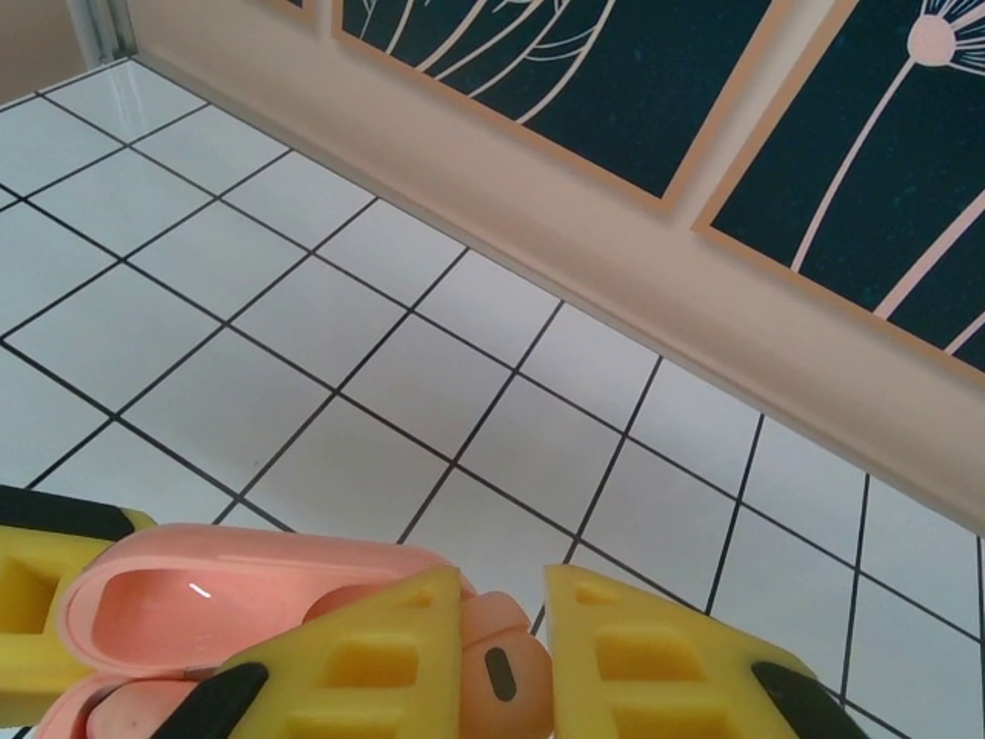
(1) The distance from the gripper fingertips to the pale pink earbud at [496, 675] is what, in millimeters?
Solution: ~16 mm
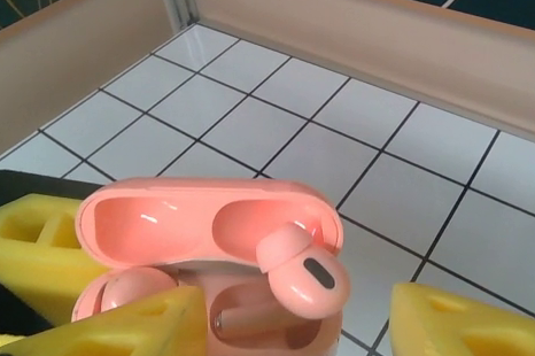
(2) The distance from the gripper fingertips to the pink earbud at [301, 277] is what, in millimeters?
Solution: ~8 mm
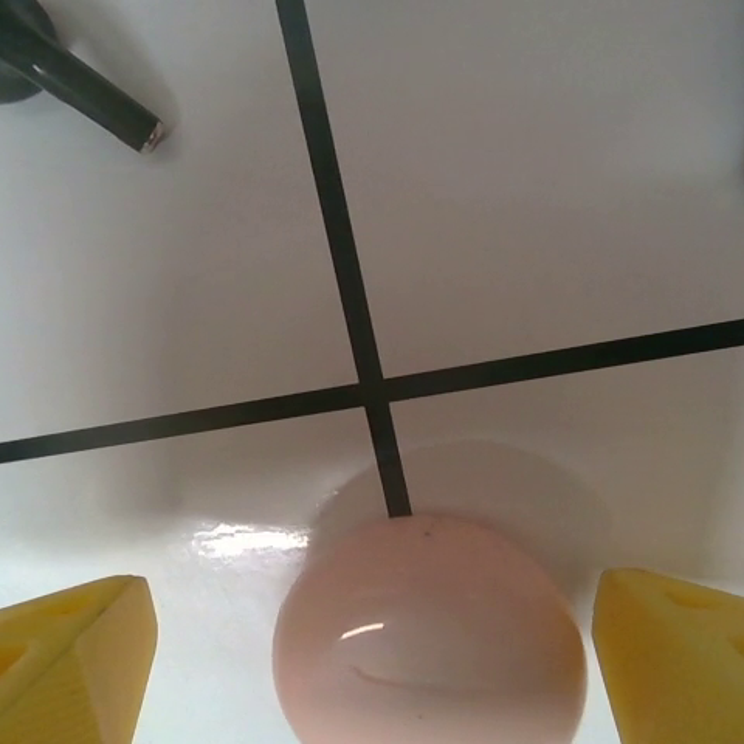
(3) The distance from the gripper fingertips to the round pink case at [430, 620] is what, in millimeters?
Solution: ~9 mm
